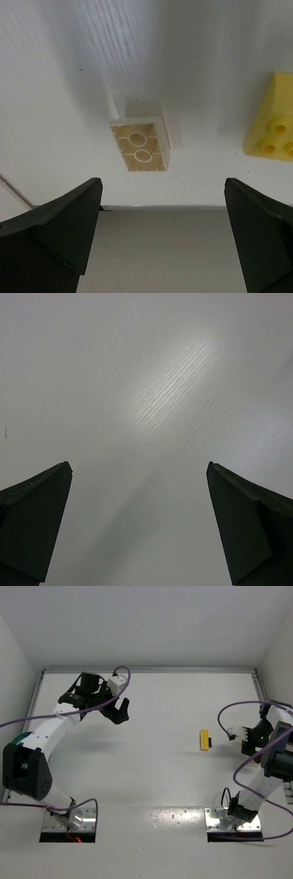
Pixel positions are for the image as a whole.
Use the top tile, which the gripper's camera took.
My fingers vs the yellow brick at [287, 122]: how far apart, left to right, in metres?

My estimate is 0.072 m right.

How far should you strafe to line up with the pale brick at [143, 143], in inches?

0.5 in left, roughly.

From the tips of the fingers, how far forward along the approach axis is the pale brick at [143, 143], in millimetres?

About 30 mm, forward only.

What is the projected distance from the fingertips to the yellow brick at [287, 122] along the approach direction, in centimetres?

1.9 cm along the approach axis.

